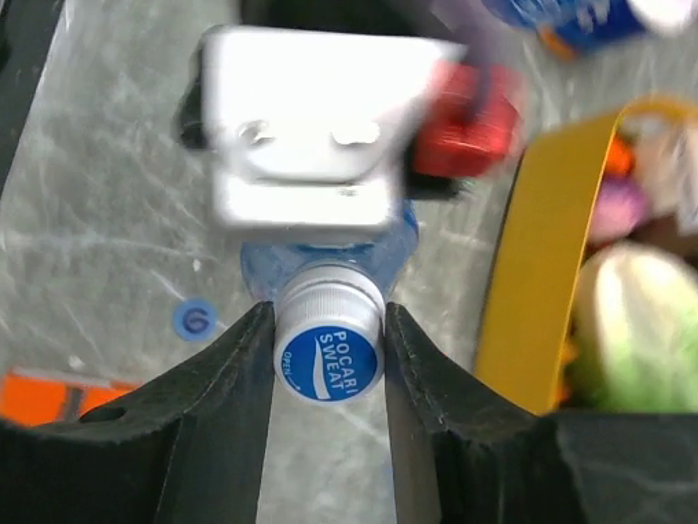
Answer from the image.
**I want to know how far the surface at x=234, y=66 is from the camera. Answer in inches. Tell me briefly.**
The range from the camera to the surface at x=234, y=66 is 4.4 inches.

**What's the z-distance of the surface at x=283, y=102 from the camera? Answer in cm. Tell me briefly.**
Measured from the camera, the surface at x=283, y=102 is 11.2 centimeters away.

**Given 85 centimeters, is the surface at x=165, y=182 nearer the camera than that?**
Yes

